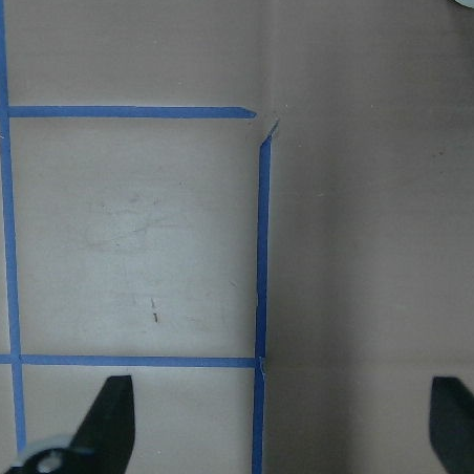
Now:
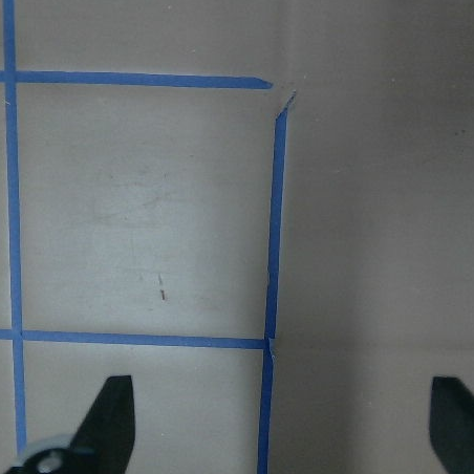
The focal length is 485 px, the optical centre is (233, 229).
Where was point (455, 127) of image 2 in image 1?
[433, 150]
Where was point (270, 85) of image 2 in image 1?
[253, 114]
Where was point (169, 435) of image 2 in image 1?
[165, 453]
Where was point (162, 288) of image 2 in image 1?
[154, 311]
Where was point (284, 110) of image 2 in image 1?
[268, 138]
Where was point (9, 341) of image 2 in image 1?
[9, 365]
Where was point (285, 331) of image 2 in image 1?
[275, 350]
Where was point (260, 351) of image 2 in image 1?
[251, 370]
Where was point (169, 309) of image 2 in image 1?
[162, 331]
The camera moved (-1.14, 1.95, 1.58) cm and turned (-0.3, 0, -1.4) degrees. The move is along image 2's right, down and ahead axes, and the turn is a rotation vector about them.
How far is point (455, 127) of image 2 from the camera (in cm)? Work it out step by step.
In image 1: (433, 150)
Lens distortion: small
Corrected for the turn = (433, 150) rotated by (0.3, 0, 1.4) degrees = (435, 152)
Disparity in y = 152 - 127 = 25 px
Pixels from centre = 152 - 229 = -77 px
Depth = (focal length × move down - pixels from centre × move ahead) / disparity = (485 × 1.95 - (-77) × 1.58) / 25 = (945.75 - (-121.66)) / 25 = 1067.41 / 25 = 42.7 cm
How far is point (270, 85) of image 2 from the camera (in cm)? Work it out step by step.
In image 1: (253, 114)
Lens distortion: small
Corrected for the turn = (253, 114) rotated by (0.3, 0, 1.4) degrees = (256, 112)
Disparity in y = 112 - 85 = 27 px
Pixels from centre = 112 - 229 = -117 px
Depth = (focal length × move down - pixels from centre × move ahead) / disparity = (485 × 1.95 - (-117) × 1.58) / 27 = (945.75 - (-184.86)) / 27 = 1130.61 / 27 = 41.9 cm
